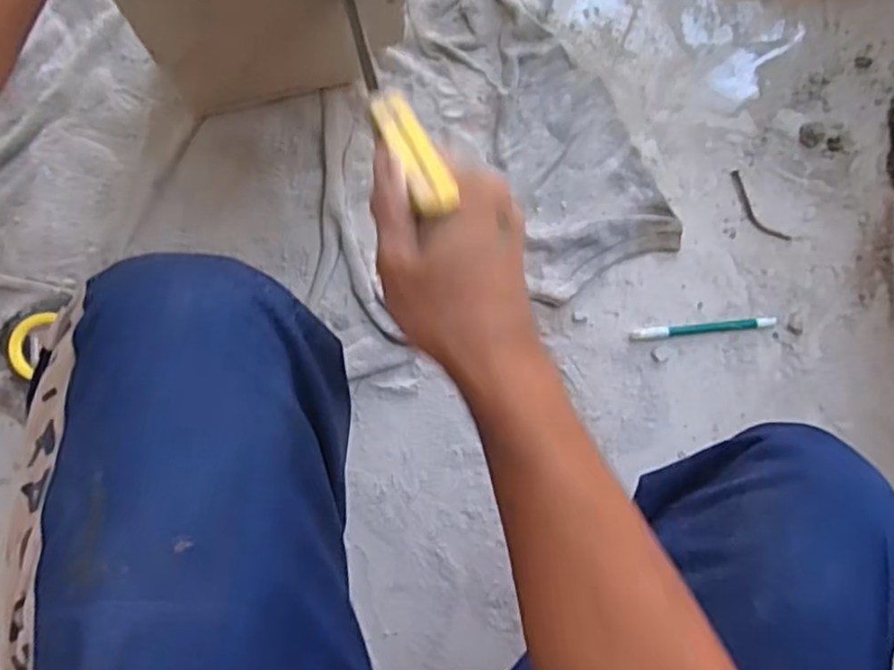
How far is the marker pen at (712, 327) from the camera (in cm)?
70.3
